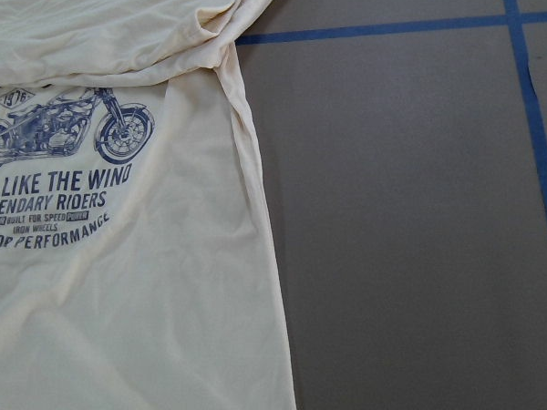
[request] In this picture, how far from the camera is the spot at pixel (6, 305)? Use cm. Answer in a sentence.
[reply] The depth of the spot at pixel (6, 305) is 29.9 cm.
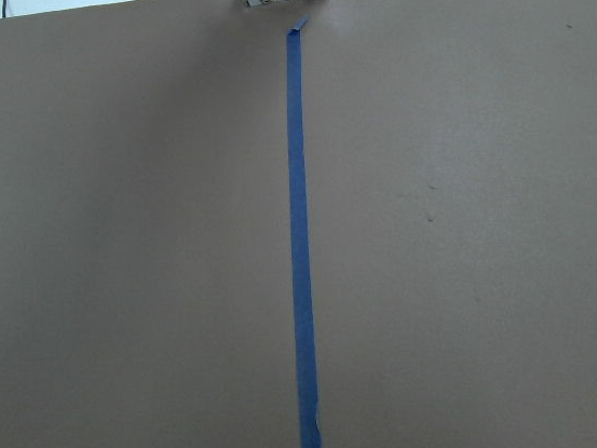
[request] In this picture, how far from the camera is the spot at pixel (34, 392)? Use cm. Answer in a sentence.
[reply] The depth of the spot at pixel (34, 392) is 26.1 cm.
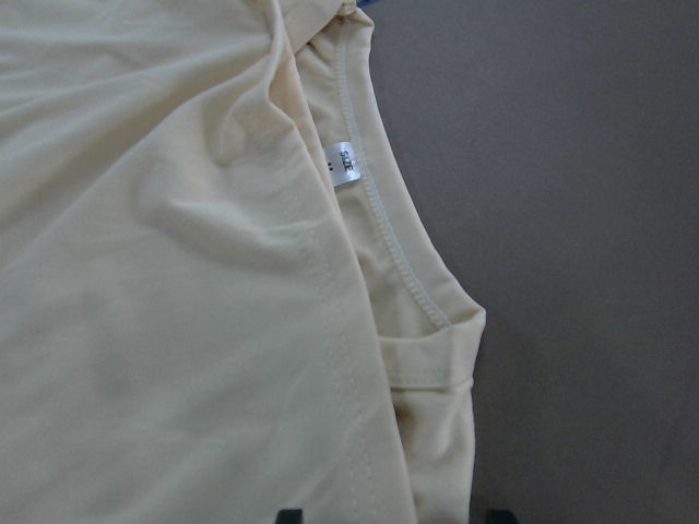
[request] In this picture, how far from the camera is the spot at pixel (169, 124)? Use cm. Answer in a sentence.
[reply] The depth of the spot at pixel (169, 124) is 21.8 cm.
